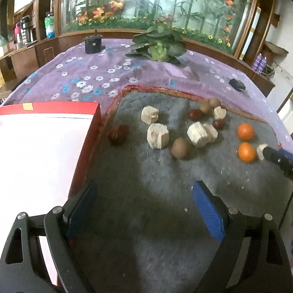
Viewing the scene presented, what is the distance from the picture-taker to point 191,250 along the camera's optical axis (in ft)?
0.341

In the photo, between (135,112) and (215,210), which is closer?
(215,210)

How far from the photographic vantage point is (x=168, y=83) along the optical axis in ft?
0.892

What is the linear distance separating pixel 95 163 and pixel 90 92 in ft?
0.513

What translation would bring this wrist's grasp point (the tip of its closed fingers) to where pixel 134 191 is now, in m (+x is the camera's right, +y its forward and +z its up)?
(-0.010, 0.004, -0.010)

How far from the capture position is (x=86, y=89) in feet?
0.777

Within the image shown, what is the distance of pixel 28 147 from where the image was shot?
13.8 cm

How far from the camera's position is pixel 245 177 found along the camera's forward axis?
0.165 m

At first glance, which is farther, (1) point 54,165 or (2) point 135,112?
(2) point 135,112

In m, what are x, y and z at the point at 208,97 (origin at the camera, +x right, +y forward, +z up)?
(0.136, 0.268, 0.107)

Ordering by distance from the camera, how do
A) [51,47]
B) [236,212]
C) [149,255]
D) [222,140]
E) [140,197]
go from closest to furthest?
[236,212] → [149,255] → [140,197] → [222,140] → [51,47]

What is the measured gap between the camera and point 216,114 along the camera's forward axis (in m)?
0.218

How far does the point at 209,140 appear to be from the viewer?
0.173 metres

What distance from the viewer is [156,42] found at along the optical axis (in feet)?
1.018

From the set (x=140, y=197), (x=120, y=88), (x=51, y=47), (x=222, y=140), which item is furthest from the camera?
(x=51, y=47)

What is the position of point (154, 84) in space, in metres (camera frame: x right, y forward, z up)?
(0.016, 0.261, 0.124)

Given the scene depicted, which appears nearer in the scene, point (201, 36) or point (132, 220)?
point (132, 220)

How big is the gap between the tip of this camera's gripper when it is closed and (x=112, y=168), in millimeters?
39

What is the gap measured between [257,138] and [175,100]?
19.7cm

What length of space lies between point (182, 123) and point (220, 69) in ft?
1.574

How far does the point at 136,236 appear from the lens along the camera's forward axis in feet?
0.350

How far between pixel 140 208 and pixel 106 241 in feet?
0.150

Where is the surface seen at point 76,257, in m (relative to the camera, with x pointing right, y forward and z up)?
(-0.063, 0.083, -0.101)

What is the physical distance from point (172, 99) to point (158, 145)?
109 mm

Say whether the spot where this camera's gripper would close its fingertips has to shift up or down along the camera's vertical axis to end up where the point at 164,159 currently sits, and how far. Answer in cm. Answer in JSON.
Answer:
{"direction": "up", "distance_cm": 2.0}

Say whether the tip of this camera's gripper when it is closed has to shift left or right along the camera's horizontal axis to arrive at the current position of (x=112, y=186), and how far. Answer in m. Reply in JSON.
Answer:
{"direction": "left", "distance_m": 0.033}

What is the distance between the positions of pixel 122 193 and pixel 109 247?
5.6cm
